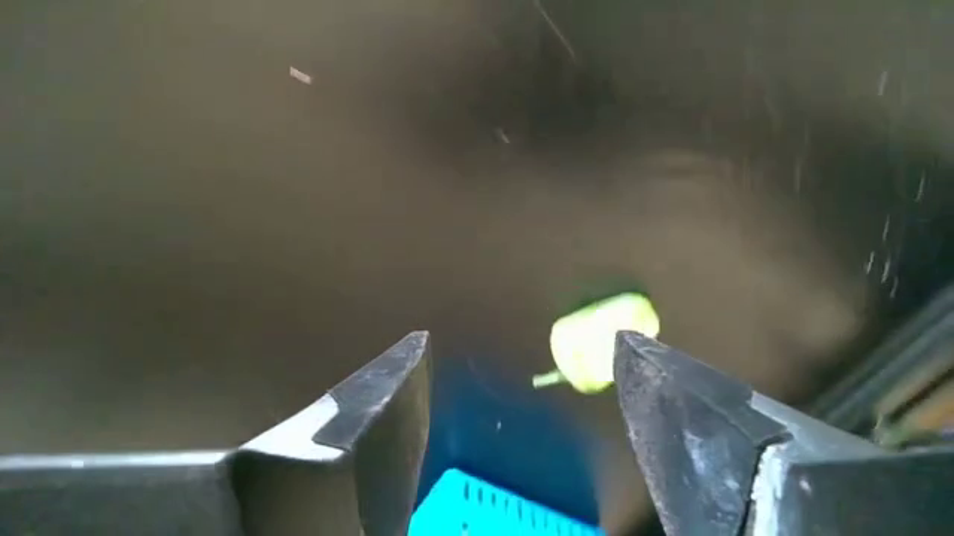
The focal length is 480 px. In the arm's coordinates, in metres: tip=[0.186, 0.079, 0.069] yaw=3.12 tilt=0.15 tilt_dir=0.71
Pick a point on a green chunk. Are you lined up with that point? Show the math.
Green chunk: pixel (602, 343)
Spot straight below the gripper: (539, 224)
Error right in the picture ~ 0.026 m
Error up in the picture ~ -0.041 m
Picture right, in the arm's axes = (cos(yaw), sin(yaw)) = (cos(3.12), sin(3.12)) = (-1.000, 0.022)
Picture up, in the arm's axes = (-sin(yaw), cos(yaw)) = (-0.022, -1.000)
Move = error right * picture right + error up * picture up = 0.026 * (-1.000, 0.022) + (-0.041) * (-0.022, -1.000) = (-0.025, 0.042) m
Target = tip + move = (0.186, 0.079) + (-0.025, 0.042) = (0.161, 0.121) m
Length of the move = sqrt((-0.025)**2 + 0.042**2) = 0.049 m
Lined up (within 0.02 m)? 0.049 >= 0.02, so no
